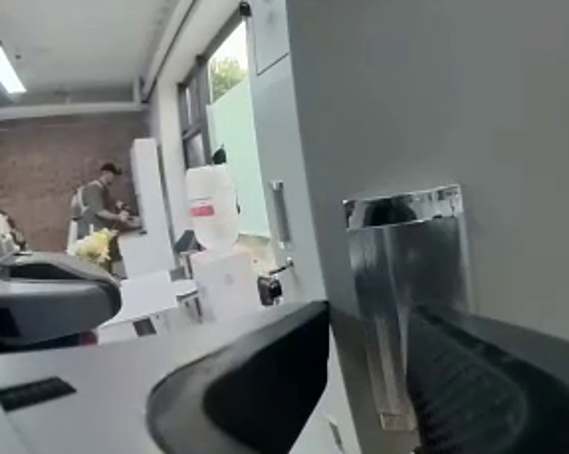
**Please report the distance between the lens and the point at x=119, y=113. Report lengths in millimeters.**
4470 millimeters or so.

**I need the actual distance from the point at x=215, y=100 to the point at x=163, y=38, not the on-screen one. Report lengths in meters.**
Roughly 0.85 meters in a straight line.

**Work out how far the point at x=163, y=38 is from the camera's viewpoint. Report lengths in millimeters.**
The depth is 2718 millimeters.

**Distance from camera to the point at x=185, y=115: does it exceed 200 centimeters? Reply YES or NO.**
YES

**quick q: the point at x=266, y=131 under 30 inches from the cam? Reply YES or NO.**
YES

